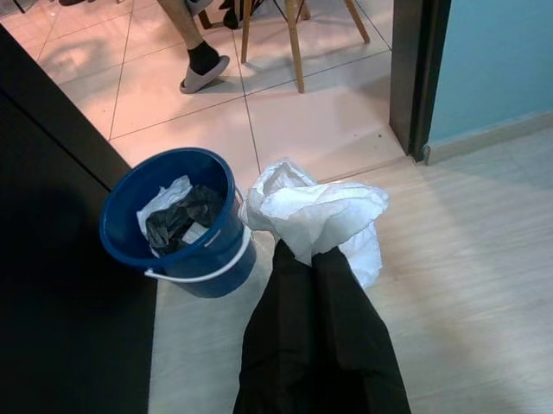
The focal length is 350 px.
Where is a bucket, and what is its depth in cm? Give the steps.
Location: (216, 263)
Opposite edges: (114, 188), (251, 242)
Size in the image = √((251 - 114)² + (242 - 188)²) = 147 px
Physical size ≈ 31.6 cm
Depth = focal length · physical size / size in the image = 350 · 31.6 / 147 = 75.2 cm
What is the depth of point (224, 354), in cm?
79.3
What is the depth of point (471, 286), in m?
0.755
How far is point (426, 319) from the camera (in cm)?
73.6
